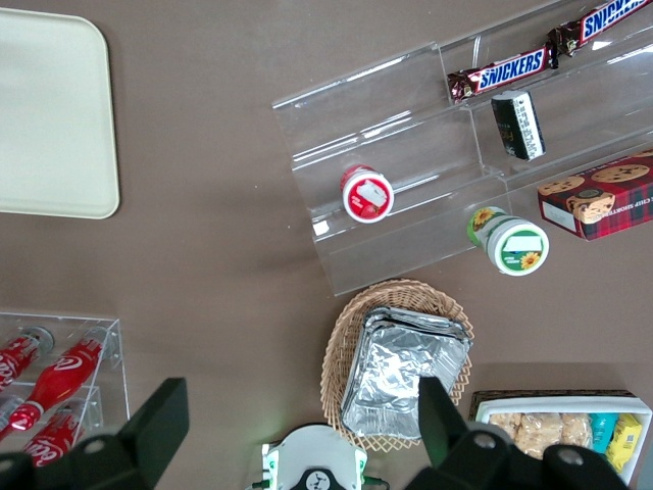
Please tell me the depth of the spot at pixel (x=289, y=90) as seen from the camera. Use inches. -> 20.9 in.
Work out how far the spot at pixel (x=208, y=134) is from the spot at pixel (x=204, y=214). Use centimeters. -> 11.3 cm.
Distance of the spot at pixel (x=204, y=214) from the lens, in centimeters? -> 58.0 cm.
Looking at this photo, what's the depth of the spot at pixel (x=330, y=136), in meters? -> 0.550 m.
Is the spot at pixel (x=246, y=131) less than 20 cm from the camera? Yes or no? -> No.
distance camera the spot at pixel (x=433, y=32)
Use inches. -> 20.5 in.
